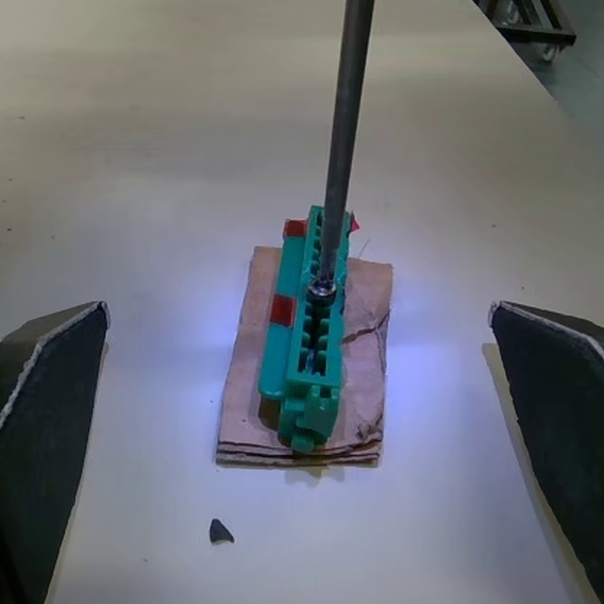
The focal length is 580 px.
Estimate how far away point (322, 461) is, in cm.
9.3
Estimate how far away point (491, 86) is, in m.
0.19
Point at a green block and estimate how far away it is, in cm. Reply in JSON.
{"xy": [300, 374], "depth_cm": 8.8}
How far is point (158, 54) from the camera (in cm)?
20.6
